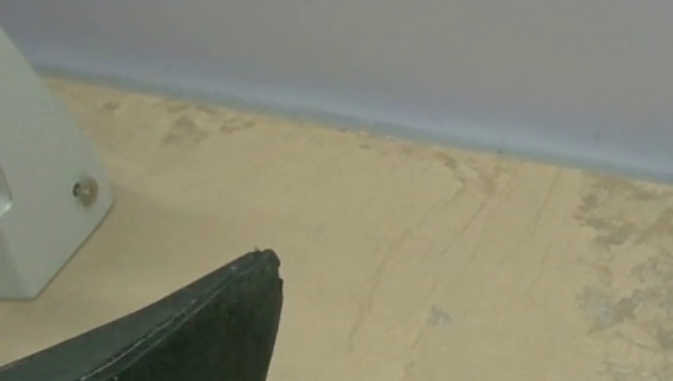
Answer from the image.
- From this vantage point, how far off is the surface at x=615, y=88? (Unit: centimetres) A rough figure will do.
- Roughly 57cm from the viewpoint.
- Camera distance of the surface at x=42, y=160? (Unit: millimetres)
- The surface at x=42, y=160 sits about 505mm away.
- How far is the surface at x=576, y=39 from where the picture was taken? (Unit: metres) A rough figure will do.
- 0.56m from the camera.
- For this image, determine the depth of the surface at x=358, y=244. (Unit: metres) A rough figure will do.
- 0.54m, roughly.
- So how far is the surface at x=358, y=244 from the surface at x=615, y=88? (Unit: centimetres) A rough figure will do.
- Somewhere around 25cm.
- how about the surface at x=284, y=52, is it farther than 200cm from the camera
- no
